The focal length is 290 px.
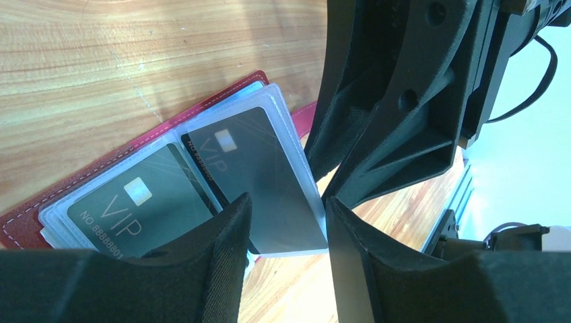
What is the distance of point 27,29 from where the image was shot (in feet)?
0.377

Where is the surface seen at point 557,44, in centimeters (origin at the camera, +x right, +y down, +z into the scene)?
(46.6, -21.0, 50.3)

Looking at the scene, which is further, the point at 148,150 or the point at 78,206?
the point at 148,150

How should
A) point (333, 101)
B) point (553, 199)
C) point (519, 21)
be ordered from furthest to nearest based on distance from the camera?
point (553, 199), point (333, 101), point (519, 21)

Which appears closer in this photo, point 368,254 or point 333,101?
point 368,254

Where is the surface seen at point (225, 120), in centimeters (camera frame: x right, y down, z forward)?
(-3.1, -2.1, 13.8)

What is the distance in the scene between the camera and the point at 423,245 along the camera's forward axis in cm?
42.2

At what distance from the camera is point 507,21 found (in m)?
0.105

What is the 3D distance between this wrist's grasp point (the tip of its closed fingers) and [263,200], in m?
0.015

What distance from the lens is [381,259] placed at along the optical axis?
7.0 centimetres

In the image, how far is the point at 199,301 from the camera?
0.219 feet

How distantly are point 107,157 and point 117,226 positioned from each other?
0.033 m

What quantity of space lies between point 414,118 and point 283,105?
0.214 feet

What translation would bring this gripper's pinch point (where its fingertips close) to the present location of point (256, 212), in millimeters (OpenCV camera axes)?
(-19, 9, 14)

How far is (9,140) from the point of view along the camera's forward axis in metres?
0.110

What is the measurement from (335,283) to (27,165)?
0.132 meters

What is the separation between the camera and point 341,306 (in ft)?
0.359

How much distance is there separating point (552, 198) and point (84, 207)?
0.794 metres

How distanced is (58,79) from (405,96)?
0.479 ft

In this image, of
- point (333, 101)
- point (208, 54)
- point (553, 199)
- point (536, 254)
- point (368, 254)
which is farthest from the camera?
point (553, 199)

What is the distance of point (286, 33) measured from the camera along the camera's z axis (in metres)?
0.228

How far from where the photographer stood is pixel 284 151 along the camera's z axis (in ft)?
0.443

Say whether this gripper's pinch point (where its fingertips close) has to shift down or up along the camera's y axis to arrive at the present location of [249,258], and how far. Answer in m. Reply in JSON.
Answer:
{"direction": "down", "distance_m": 0.042}

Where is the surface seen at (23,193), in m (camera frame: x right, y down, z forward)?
(-0.104, 0.011, 0.112)

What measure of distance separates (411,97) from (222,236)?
0.302 feet

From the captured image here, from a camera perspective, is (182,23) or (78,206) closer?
(78,206)

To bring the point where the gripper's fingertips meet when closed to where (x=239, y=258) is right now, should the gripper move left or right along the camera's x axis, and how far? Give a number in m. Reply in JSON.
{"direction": "left", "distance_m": 0.020}
